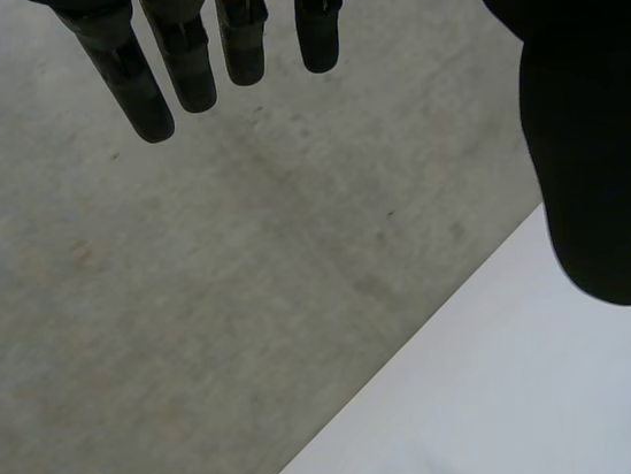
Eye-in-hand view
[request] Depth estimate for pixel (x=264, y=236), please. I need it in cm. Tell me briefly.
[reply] The depth of pixel (x=264, y=236) is 67.6 centimeters.
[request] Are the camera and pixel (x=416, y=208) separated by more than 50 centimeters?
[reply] yes
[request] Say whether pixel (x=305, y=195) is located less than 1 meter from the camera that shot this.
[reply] yes
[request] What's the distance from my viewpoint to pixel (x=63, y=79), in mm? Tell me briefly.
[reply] Pixel (x=63, y=79) sits 642 millimeters from the camera.
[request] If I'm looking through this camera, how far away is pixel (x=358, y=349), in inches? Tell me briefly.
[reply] Pixel (x=358, y=349) sits 26.9 inches from the camera.
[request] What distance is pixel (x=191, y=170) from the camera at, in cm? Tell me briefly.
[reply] The z-distance from the camera to pixel (x=191, y=170) is 66.5 centimeters.
